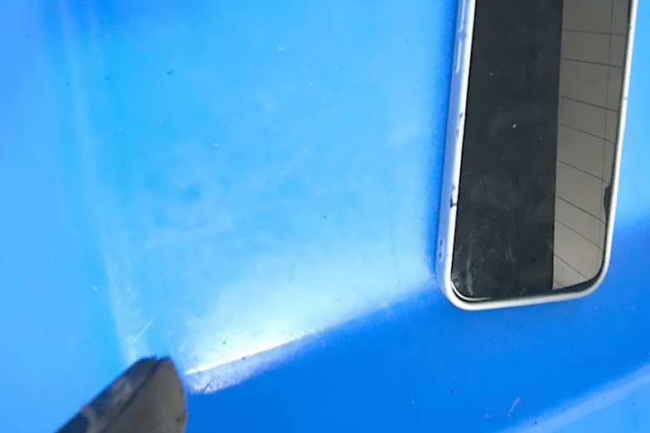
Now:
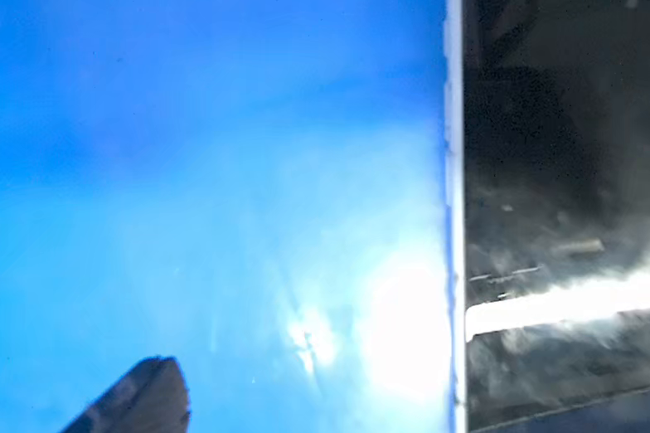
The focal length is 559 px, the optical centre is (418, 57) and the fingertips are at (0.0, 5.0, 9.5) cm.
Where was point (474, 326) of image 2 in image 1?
[465, 152]
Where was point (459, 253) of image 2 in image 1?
[463, 100]
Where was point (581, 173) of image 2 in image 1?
[529, 58]
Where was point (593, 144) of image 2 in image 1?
[535, 42]
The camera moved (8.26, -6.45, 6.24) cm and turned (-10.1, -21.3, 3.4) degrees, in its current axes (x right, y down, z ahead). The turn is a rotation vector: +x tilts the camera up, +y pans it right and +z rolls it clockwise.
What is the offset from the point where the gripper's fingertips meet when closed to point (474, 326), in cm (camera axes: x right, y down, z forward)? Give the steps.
In image 1: (465, 152)
Lens distortion: small
Corrected for the turn = (465, 152) rotated by (10.1, 21.3, -3.4) degrees = (693, 46)
Disparity in y = 46 - 326 = -280 px
Pixels from centre = 46 - 57 = -11 px
Depth = (focal length * move down - pixels from centre * move ahead) / disparity = (559 * (-6.45) - (-11) * 6.24) / (-280) = (-3605.55 - (-68.64)) / (-280) = -3536.91 / (-280) = 12.6 cm
Right of the camera: about 1.3 cm
Down from the camera: about 5.7 cm
Offset = (right, down, depth) - fingertips = (1.3, 5.7, 12.6) - (0.0, 5.0, 9.5) = (1.3, 0.7, 3.1) cm
Is that point where the fingertips would close? no
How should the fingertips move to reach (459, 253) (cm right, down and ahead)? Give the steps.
In image 1: (463, 100)
Lens distortion: small
Corrected for the turn = (463, 100) rotated by (10.1, 21.3, -3.4) degrees = (690, -10)
Disparity in y = -10 - 253 = -263 px
Pixels from centre = -10 - 57 = -67 px
Depth = (focal length * move down - pixels from centre * move ahead) / disparity = (559 * (-6.45) - (-67) * 6.24) / (-263) = (-3605.55 - (-418.08)) / (-263) = -3187.47 / (-263) = 12.1 cm
Right of the camera: about 0.9 cm
Down from the camera: about 4.0 cm
Offset = (right, down, depth) - fingertips = (0.9, 4.0, 12.1) - (0.0, 5.0, 9.5) = (0.9, -1.0, 2.6) cm
Is that point where the fingertips would close? no
